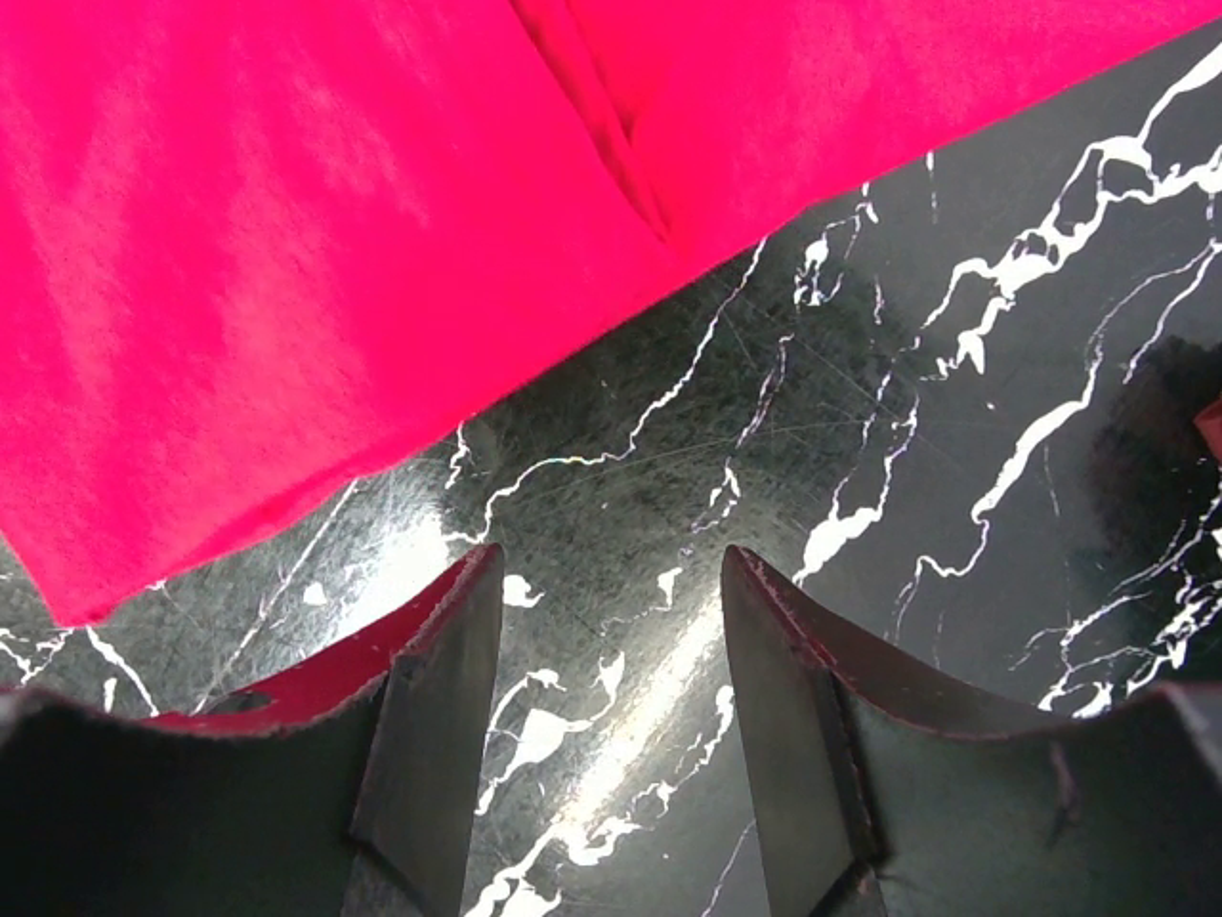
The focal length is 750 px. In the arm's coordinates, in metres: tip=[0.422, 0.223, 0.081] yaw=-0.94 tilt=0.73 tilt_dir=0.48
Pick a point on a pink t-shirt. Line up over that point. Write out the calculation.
Pink t-shirt: pixel (287, 249)
Where the gripper would land: (581, 497)
Gap right in the image: about -0.069 m
Gap up in the image: about 0.067 m
Image right, in the arm's axes = (cos(yaw), sin(yaw)) = (cos(-0.94), sin(-0.94)) = (0.590, -0.808)
Image up, in the arm's axes = (-sin(yaw), cos(yaw)) = (0.808, 0.590)
Move = gap right * image right + gap up * image up = -0.069 * (0.590, -0.808) + 0.067 * (0.808, 0.590) = (0.013, 0.095) m
New position = tip + move = (0.422, 0.223) + (0.013, 0.095) = (0.435, 0.318) m
Length of the move = sqrt(0.013^2 + 0.095^2) = 0.096 m
Lined up before moving (within 0.02 m)? 0.096 >= 0.02, so no
